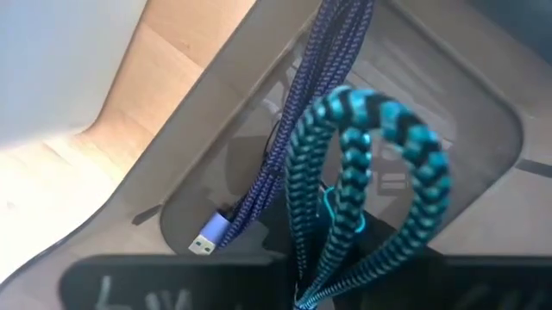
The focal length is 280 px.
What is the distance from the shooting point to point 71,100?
0.436 ft

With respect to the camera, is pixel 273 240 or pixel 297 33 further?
pixel 297 33

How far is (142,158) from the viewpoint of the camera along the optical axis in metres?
0.16

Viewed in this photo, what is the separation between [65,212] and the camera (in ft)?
0.57

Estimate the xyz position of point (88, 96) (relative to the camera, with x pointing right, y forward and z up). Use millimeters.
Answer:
(-96, 143, 31)

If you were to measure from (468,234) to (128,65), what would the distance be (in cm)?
20.0

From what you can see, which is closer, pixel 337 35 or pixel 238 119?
pixel 337 35

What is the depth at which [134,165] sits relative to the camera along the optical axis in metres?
0.16

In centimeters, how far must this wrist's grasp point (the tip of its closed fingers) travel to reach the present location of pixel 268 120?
5.4

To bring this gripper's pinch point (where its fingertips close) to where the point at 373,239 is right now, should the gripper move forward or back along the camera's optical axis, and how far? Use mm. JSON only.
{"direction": "back", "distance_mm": 44}

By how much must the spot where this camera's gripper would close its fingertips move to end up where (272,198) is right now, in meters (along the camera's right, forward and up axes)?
(-0.012, 0.027, -0.002)

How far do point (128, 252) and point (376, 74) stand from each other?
0.17 m

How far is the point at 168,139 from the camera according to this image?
0.516 ft

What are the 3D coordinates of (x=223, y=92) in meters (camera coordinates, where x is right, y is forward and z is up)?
(-0.028, 0.148, 0.033)

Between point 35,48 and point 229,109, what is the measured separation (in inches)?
3.20

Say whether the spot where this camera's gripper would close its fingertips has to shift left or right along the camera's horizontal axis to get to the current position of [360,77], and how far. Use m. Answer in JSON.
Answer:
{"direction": "right", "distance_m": 0.031}

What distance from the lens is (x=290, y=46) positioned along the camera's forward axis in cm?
14.0

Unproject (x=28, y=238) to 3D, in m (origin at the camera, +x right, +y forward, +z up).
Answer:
(-0.159, 0.179, -0.054)

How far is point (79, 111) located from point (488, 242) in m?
0.22

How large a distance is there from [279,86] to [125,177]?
0.346ft

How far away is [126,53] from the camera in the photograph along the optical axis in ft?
0.50

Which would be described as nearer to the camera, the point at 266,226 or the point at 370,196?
the point at 266,226

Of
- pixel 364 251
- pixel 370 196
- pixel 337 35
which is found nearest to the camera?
pixel 364 251

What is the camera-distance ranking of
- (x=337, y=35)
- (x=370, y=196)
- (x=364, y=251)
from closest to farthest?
1. (x=364, y=251)
2. (x=337, y=35)
3. (x=370, y=196)

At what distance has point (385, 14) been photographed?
0.434 feet

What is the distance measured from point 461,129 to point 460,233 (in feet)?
0.17

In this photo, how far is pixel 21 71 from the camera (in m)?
0.10
